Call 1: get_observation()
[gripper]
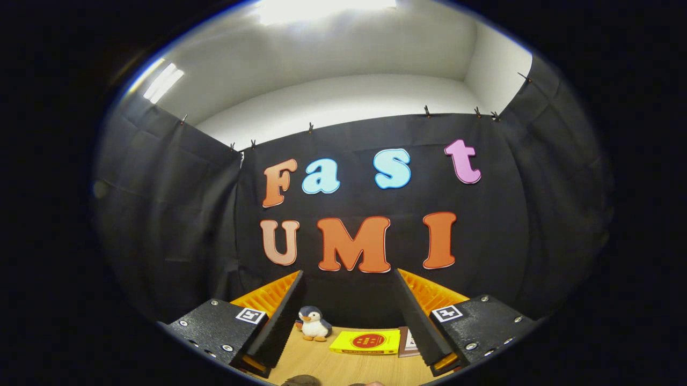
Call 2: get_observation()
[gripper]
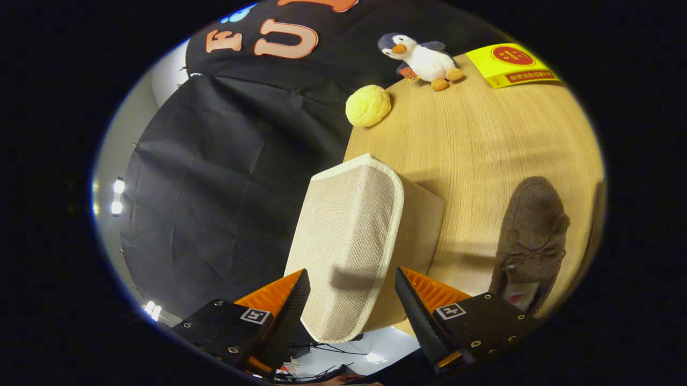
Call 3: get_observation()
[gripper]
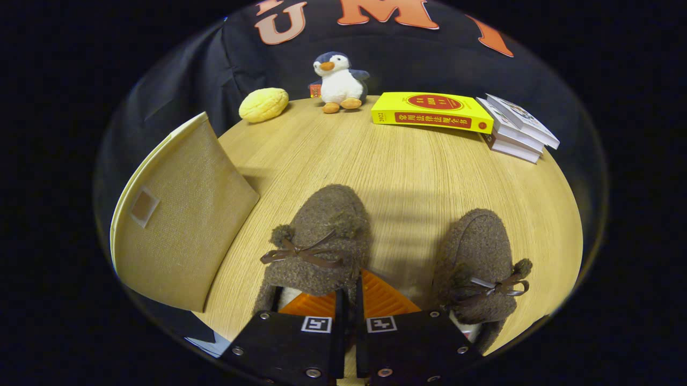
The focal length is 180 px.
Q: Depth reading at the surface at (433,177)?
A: The z-distance from the camera to the surface at (433,177) is 235 millimeters.
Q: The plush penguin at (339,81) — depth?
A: The plush penguin at (339,81) lies at roughly 355 millimeters from the camera.
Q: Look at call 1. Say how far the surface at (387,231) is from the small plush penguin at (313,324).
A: Straight-line distance, the surface at (387,231) to the small plush penguin at (313,324): 603 millimeters.
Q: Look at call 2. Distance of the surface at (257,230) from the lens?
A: The camera sees the surface at (257,230) at a depth of 770 millimeters.
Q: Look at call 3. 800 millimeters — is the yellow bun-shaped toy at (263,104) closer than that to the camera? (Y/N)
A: Y
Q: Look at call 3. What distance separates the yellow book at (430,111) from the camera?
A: In camera coordinates, the yellow book at (430,111) has a depth of 274 millimeters.
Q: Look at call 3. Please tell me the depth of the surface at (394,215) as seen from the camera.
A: The camera's distance to the surface at (394,215) comes out to 207 millimeters.
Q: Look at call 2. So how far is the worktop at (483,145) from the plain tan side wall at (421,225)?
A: A string stretched from the worktop at (483,145) to the plain tan side wall at (421,225) would measure 195 millimeters.
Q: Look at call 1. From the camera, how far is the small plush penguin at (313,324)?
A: From where the picture was taken, the small plush penguin at (313,324) is about 553 millimeters away.
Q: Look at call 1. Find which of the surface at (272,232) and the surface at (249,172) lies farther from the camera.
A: Between the surface at (272,232) and the surface at (249,172), the one lying at greater depth is the surface at (249,172).
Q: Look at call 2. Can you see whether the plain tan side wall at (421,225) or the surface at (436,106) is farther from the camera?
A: Given the plain tan side wall at (421,225) and the surface at (436,106), the farther one from the lens is the surface at (436,106).
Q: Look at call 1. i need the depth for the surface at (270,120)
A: From the lens, the surface at (270,120) is about 1726 millimeters away.
